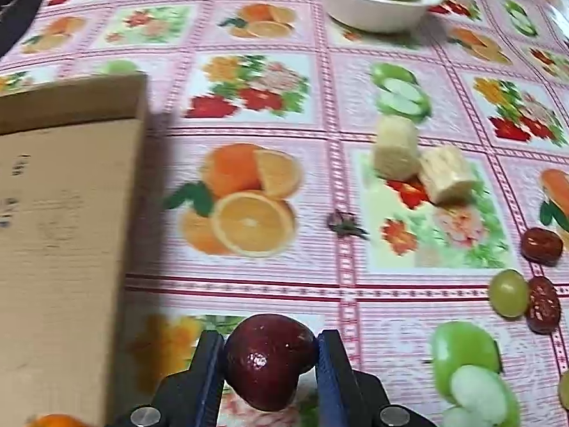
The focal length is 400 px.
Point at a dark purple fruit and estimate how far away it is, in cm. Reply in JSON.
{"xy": [268, 350], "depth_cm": 10.8}
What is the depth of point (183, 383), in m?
0.09
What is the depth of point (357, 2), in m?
0.31
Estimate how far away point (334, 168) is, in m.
0.25
